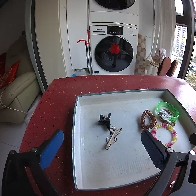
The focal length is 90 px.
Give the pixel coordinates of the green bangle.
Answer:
(167, 111)

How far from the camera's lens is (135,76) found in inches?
15.69

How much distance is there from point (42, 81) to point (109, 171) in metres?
1.100

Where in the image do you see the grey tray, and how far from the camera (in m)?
(116, 173), 0.119 m

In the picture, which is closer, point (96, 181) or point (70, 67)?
point (96, 181)

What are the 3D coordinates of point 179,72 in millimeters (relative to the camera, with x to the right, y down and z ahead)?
(993, -332, 791)

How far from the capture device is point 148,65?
935mm

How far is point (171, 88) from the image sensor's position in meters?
0.320

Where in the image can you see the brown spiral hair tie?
(148, 119)

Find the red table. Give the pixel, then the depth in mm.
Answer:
(53, 105), 273 mm

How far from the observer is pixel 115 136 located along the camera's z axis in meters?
0.179

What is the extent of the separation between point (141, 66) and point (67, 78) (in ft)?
3.890

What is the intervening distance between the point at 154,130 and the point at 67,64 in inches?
40.03

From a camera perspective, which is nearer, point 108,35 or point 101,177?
point 101,177

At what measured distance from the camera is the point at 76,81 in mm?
379

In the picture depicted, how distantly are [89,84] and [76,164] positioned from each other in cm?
28.0

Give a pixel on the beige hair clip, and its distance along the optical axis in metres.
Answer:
(113, 137), 0.176 metres

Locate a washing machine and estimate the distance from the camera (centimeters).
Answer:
(113, 52), 105.1 centimeters

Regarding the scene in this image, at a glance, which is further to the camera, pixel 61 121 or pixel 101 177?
pixel 61 121

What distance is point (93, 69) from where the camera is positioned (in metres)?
1.215

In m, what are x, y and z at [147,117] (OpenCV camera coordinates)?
(0.126, 0.048, 0.209)

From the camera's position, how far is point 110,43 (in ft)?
3.213

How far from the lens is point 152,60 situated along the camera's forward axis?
2.851 ft
